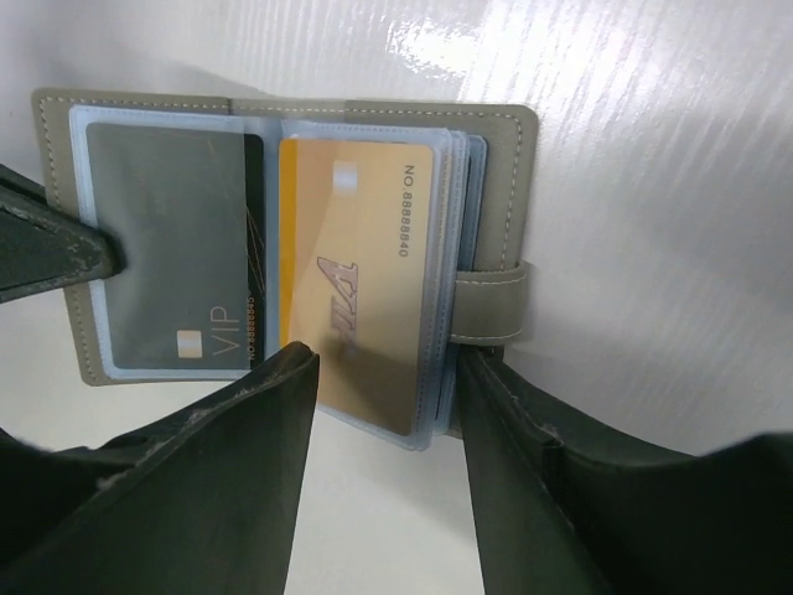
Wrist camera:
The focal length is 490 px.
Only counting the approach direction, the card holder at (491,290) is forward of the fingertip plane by 6 millimetres.
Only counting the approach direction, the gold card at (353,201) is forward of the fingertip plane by 27 millimetres.
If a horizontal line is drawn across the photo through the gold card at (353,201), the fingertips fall below it.
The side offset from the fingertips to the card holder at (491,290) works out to 30 millimetres to the right.
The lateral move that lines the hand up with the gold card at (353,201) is 9 millimetres to the left.
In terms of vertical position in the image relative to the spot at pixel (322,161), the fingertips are further down.
